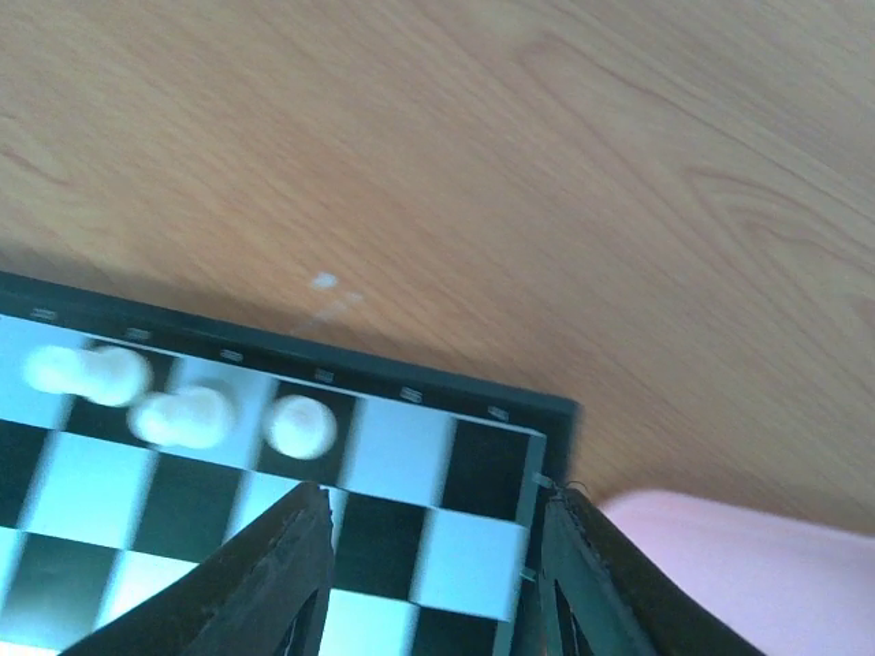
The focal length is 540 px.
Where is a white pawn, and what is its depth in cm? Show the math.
Position in the image: (302, 424)
Edges: (271, 412), (333, 444)
Size in pixels = √((333 − 271)² + (444 − 412)²) = 70 px
Real size ≈ 2.3 cm
Depth = focal length × real size ÷ size in pixels = 540 × 2.3 ÷ 70 = 17.7 cm
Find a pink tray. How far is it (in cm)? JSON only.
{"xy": [788, 581], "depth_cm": 20.7}
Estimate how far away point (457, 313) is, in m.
0.212
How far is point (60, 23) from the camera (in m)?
0.212
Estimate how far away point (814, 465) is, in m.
0.219
